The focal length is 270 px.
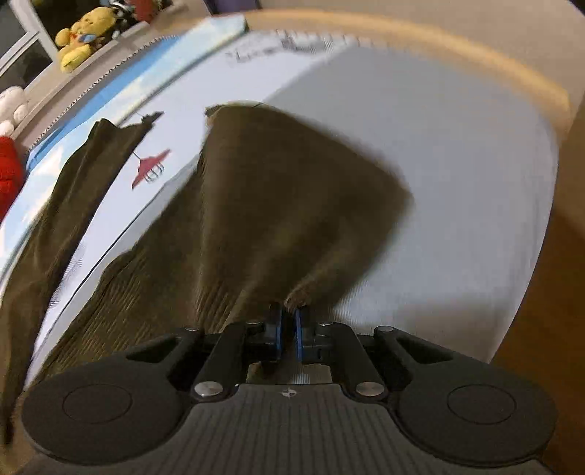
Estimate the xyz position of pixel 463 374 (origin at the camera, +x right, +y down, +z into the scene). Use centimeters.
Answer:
(4.6, 3.4, 5.5)

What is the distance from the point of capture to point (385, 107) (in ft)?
1.008

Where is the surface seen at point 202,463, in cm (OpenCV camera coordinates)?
(-1.5, 3.8, 3.4)

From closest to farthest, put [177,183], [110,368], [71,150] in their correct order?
1. [110,368]
2. [177,183]
3. [71,150]

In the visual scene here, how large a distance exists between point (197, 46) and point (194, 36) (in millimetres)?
80

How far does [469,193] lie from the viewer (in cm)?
22.6

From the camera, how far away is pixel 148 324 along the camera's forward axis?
207 millimetres

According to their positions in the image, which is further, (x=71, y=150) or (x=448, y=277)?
(x=71, y=150)

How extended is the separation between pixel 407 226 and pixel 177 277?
21.7 cm

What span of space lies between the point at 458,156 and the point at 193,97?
0.453 metres

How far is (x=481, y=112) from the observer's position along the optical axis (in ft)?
0.896

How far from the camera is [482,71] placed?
293 millimetres

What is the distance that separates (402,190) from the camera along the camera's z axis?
0.244m

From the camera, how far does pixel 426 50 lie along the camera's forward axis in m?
0.341

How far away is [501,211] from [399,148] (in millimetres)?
130

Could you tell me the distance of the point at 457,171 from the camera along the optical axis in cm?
24.1

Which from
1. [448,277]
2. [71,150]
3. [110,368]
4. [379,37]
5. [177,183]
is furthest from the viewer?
[71,150]

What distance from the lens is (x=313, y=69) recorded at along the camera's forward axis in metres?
0.389

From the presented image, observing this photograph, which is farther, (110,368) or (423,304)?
(423,304)

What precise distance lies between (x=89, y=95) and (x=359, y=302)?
1.260 metres

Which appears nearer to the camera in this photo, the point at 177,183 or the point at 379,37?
the point at 177,183

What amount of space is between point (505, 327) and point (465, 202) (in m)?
0.123

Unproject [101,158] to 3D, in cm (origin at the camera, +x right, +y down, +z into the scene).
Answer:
(-36.1, -16.9, 41.7)
